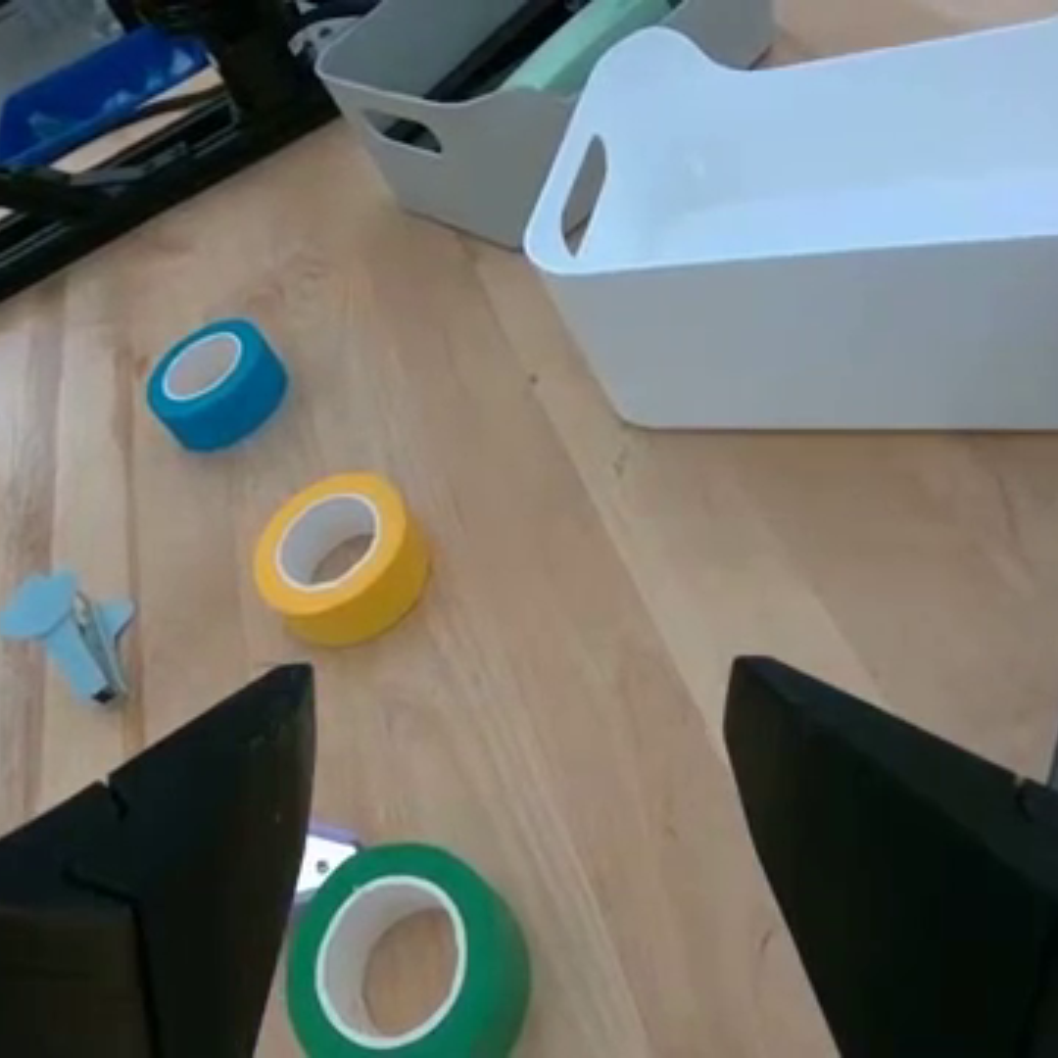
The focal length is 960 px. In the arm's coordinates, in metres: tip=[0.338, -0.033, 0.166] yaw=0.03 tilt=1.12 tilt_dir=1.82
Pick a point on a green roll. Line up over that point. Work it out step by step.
Green roll: at (395, 883)
Where the gripper would land: (754, 1041)
Offset right in the picture ≈ -0.083 m
Offset up in the picture ≈ 0.041 m
Picture right, in the arm's axes = (cos(yaw), sin(yaw)) = (cos(0.03), sin(0.03)) = (1.000, 0.030)
Picture up, in the arm's axes = (-sin(yaw), cos(yaw)) = (-0.030, 1.000)
Move = offset right × picture right + offset up × picture up = -0.083 × (1.000, 0.030) + 0.041 × (-0.030, 1.000) = (-0.084, 0.039) m
New position = tip + move = (0.338, -0.033) + (-0.084, 0.039) = (0.254, 0.006) m
Length of the move = √((-0.084)² + 0.039²) = 0.093 m
Lined up already (within 0.02 m)? 0.093 ≥ 0.02, so no
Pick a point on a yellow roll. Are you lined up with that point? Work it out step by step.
Yellow roll: at (342, 612)
Where the gripper would land: (754, 1041)
Offset right in the picture ≈ -0.106 m
Offset up in the picture ≈ 0.138 m
Picture right, in the arm's axes = (cos(yaw), sin(yaw)) = (cos(0.03), sin(0.03)) = (1.000, 0.030)
Picture up, in the arm's axes = (-sin(yaw), cos(yaw)) = (-0.030, 1.000)
Move = offset right × picture right + offset up × picture up = -0.106 × (1.000, 0.030) + 0.138 × (-0.030, 1.000) = (-0.110, 0.135) m
New position = tip + move = (0.338, -0.033) + (-0.110, 0.135) = (0.228, 0.102) m
Length of the move = √((-0.110)² + 0.135²) = 0.174 m
Lined up (within 0.02 m)? 0.174 ≥ 0.02, so no
